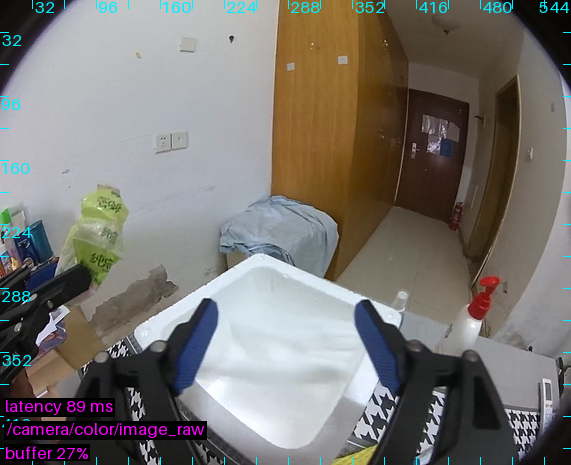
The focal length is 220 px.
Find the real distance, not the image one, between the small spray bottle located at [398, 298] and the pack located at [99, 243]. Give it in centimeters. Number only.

31.4

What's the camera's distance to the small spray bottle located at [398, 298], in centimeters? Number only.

25.6

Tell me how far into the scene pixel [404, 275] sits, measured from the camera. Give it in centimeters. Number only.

174.5

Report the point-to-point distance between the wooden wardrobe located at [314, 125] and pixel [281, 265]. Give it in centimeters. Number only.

122.0

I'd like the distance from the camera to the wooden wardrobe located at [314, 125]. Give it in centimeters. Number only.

119.9

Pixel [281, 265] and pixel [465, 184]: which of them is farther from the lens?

pixel [465, 184]

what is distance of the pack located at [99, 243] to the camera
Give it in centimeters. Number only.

9.5

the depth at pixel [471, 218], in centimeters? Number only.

206.8

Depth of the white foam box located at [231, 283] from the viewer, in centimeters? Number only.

22.2

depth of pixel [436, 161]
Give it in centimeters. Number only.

267.5

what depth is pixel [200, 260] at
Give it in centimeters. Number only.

125.5

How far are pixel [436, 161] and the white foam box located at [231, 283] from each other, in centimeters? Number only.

369.2

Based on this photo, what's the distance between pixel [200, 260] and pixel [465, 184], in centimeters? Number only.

370.8

